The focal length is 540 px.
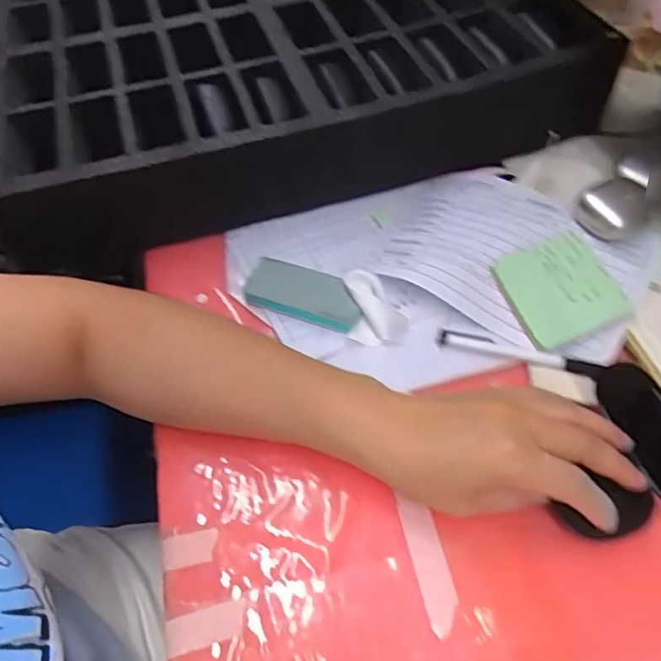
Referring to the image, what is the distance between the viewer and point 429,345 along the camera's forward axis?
40.7 cm

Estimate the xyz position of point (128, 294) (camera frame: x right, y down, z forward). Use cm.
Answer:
(-13.8, -2.5, 36.5)

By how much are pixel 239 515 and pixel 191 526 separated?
0.099 ft

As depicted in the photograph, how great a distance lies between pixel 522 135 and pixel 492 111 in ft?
0.15

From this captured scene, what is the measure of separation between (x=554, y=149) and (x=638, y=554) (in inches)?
13.81

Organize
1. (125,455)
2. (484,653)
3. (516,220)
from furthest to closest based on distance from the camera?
1. (125,455)
2. (516,220)
3. (484,653)

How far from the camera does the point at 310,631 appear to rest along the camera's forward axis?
29.7 centimetres

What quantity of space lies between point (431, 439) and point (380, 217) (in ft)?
0.80

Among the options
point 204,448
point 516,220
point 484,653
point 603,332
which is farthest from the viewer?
point 516,220

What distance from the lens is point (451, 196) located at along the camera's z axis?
1.570 ft

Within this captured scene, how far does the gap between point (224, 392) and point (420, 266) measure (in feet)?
0.63

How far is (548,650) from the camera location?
293mm

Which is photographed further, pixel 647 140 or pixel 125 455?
pixel 125 455

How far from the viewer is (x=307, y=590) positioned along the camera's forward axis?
30.8 centimetres

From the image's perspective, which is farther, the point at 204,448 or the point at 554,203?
the point at 554,203

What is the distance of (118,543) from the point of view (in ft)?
1.59

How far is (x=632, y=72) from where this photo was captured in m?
0.58

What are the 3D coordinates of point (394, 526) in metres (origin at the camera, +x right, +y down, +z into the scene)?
(0.039, 0.119, 0.325)

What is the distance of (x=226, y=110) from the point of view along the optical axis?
1.500 feet

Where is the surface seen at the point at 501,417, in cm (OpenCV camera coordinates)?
(9.4, 4.8, 30.0)

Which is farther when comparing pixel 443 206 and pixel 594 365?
pixel 443 206

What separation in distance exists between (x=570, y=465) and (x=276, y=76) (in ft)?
1.32

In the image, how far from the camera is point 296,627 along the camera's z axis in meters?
0.30
